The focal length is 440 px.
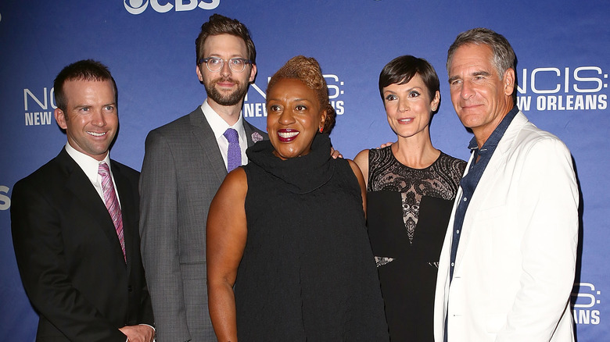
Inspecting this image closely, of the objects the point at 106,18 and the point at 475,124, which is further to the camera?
the point at 106,18

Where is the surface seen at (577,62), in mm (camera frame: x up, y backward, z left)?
(716, -2887, -1788)

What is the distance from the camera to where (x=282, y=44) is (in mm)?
3141

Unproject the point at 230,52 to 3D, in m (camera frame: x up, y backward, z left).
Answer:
(0.64, -2.39, 0.41)

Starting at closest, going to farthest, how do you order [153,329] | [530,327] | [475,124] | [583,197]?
[530,327], [475,124], [153,329], [583,197]

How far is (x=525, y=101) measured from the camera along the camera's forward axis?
2.97m

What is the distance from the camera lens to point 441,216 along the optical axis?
89.9 inches

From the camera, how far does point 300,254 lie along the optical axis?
1.69m

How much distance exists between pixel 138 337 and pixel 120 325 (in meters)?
0.11

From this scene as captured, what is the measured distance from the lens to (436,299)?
6.77ft

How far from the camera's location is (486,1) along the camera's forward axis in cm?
293

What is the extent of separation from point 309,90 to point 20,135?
9.03ft

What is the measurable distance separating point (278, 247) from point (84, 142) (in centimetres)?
133

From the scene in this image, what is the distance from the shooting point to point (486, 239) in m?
1.78

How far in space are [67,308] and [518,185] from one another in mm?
2067

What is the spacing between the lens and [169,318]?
2.08 metres

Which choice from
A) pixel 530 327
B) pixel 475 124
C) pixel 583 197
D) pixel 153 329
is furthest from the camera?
pixel 583 197

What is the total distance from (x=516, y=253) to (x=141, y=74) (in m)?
2.76

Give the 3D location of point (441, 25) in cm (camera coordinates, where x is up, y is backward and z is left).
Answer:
(99, -297, -92)

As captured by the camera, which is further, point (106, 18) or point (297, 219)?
point (106, 18)

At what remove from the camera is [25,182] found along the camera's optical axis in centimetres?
219

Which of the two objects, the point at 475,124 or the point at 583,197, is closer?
the point at 475,124

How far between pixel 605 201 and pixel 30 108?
4.19 meters
